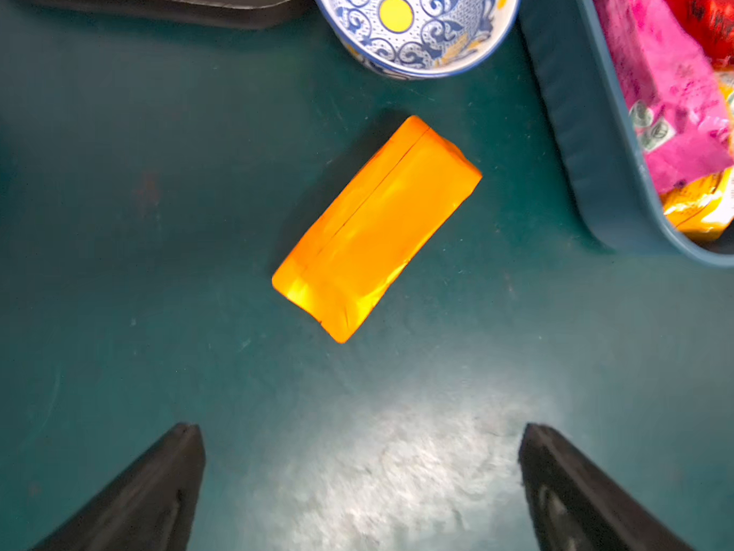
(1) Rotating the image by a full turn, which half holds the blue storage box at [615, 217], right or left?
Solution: right
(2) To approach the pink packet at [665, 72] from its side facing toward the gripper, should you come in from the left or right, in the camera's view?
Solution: left
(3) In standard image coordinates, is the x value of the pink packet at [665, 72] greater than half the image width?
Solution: yes
